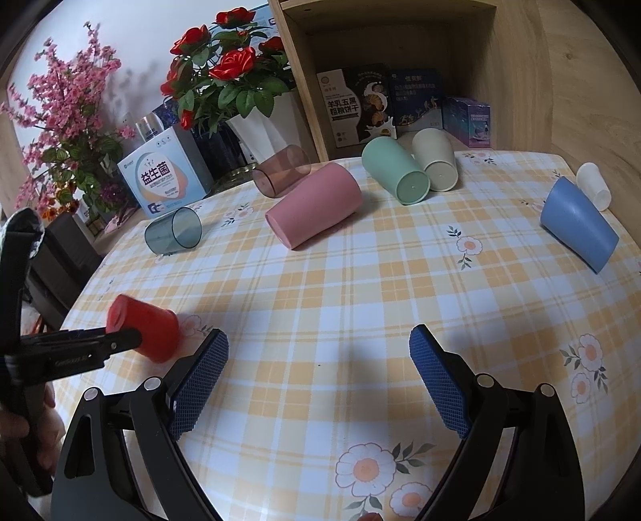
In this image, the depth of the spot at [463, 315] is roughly 7.0 in.
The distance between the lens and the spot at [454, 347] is 6.4 in.
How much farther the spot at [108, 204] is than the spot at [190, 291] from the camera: 20.6 in.
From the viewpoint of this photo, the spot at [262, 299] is 10.0 in away.
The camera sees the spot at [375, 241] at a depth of 10.8 in.
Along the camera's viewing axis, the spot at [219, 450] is 5.7 in out.
